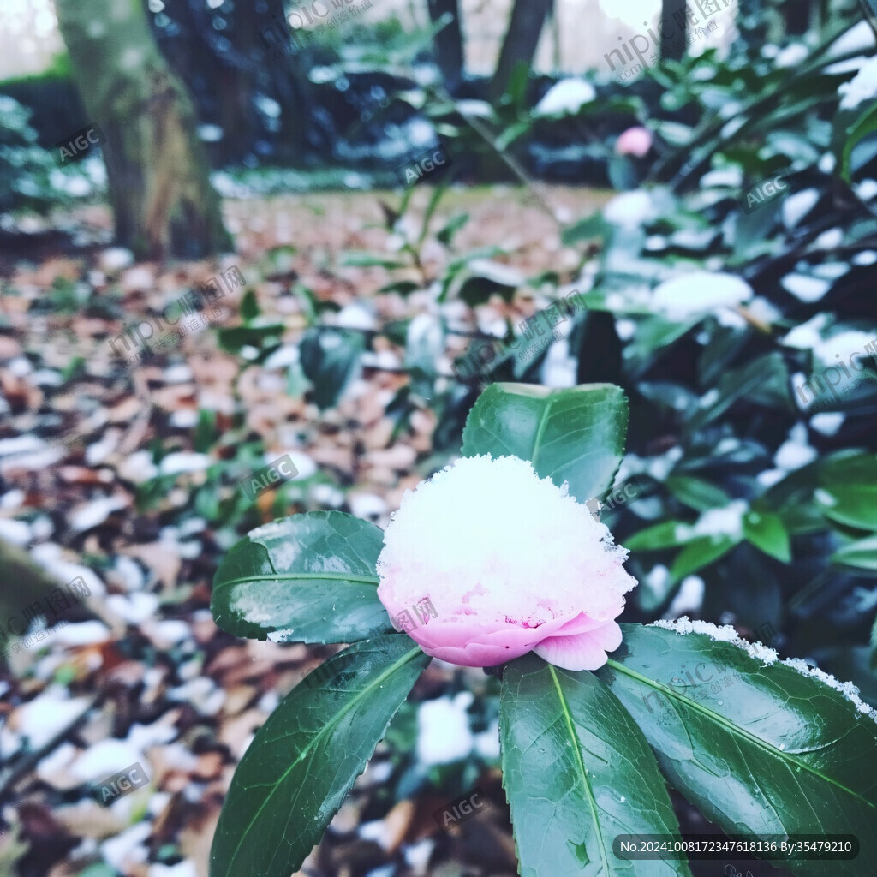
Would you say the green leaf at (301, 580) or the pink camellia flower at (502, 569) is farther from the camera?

green leaf

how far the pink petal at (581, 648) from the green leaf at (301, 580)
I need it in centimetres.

7.9

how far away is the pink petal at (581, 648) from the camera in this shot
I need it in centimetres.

20.5

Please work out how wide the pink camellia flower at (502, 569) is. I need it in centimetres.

6.0

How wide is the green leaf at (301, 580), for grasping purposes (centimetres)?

3.5

